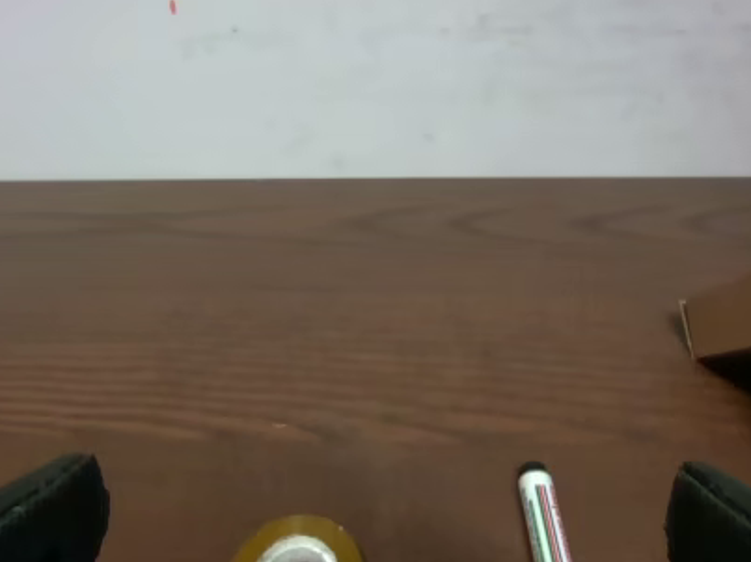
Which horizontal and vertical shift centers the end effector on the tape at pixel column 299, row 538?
Left: 34 millimeters and down: 137 millimeters.

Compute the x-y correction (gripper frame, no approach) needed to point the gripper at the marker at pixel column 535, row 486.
Right: 70 millimeters and down: 135 millimeters.

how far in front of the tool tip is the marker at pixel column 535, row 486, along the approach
Roughly 134 millimeters.

